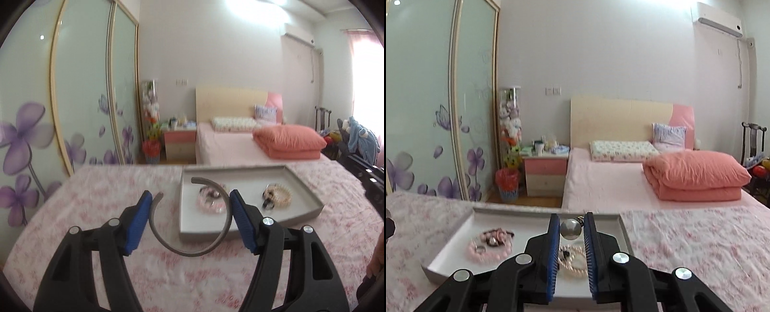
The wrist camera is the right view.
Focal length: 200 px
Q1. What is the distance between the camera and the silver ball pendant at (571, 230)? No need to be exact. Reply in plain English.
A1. The camera is separated from the silver ball pendant at (571, 230) by 0.1 m.

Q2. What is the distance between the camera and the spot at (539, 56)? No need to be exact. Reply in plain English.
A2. The camera is separated from the spot at (539, 56) by 2.1 m.

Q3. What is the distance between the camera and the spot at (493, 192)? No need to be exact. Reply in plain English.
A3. The camera is separated from the spot at (493, 192) by 2.2 m.

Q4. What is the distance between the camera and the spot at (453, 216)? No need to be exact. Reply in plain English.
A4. The camera is separated from the spot at (453, 216) by 0.4 m.

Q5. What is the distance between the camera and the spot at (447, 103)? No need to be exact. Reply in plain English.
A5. The camera is separated from the spot at (447, 103) by 1.3 m.

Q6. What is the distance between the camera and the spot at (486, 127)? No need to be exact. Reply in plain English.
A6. The camera is separated from the spot at (486, 127) by 2.1 m.

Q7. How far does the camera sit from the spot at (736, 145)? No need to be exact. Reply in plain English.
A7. The z-distance from the camera to the spot at (736, 145) is 2.3 m.

